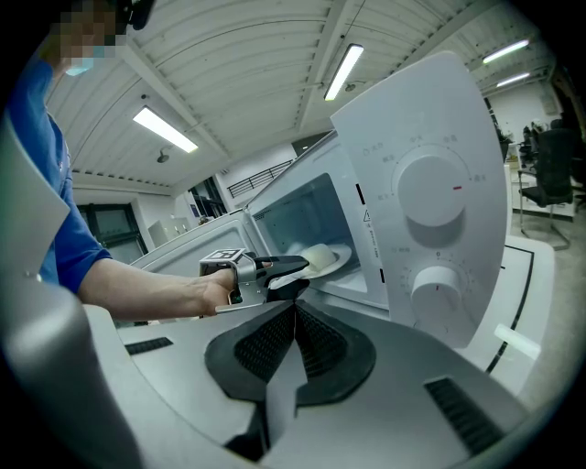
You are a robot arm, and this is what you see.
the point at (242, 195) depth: 15 feet
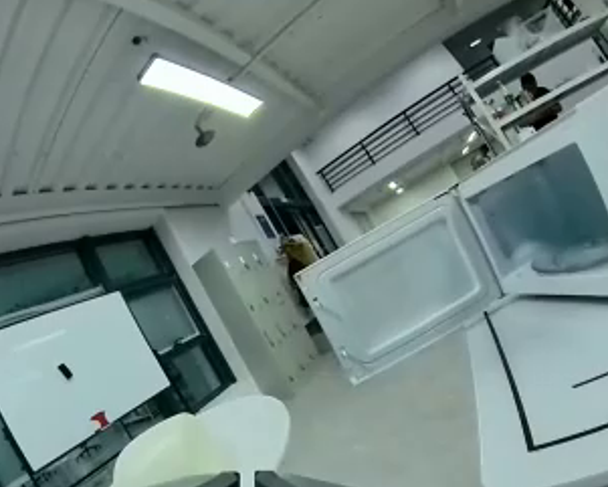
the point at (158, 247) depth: 10 feet
